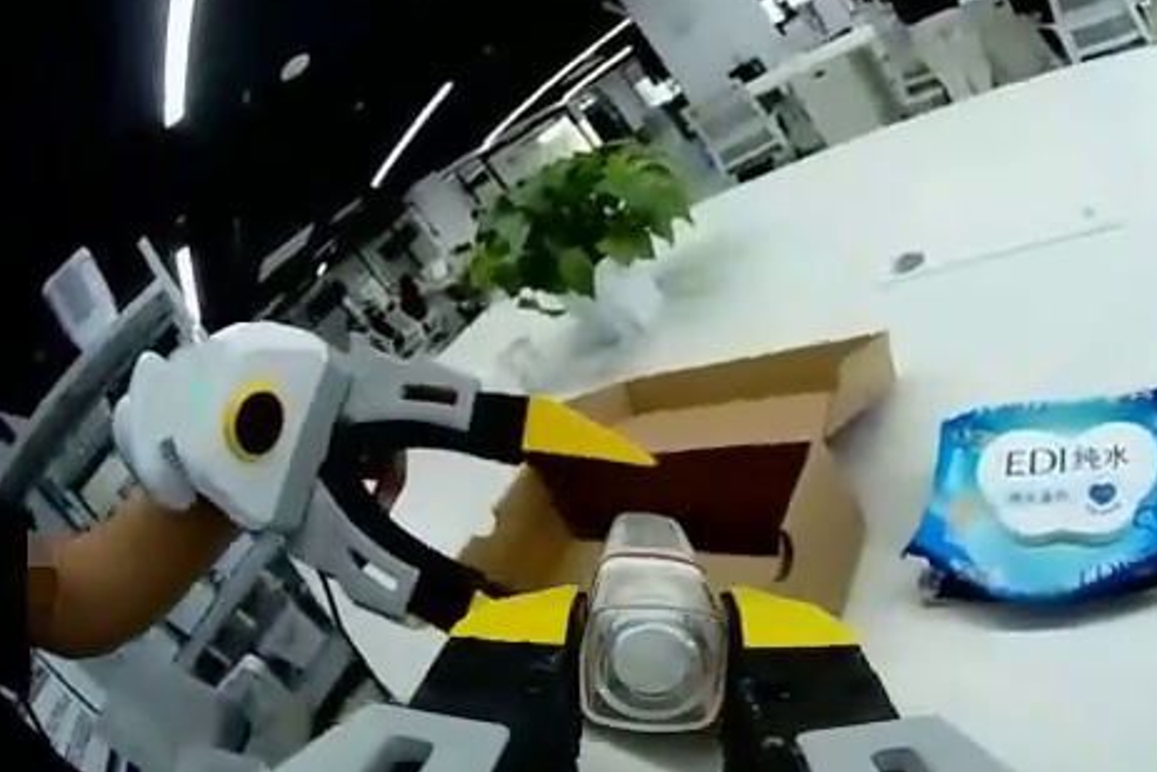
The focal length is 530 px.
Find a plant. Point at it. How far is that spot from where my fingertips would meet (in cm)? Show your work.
Where the fingertips would meet: pixel (697, 560), depth ≈ 12.8 cm
Plant: pixel (593, 208), depth ≈ 73.8 cm
Ahead = object depth - fingertip depth = 73.8 - 12.8 = 61.0 cm
Right of the fingertips ≈ -9.7 cm
Down from the fingertips ≈ -25.1 cm
Total distance = √(ahead² + right² + down²) = √(61.0² + (-9.7)² + (-25.1)²) = 66.7 cm
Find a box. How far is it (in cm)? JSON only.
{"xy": [748, 475], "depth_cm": 32.4}
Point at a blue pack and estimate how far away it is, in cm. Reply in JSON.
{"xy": [1060, 500], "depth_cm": 20.2}
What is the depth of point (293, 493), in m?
0.157
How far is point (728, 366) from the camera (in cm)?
49.4
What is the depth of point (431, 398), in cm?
18.8
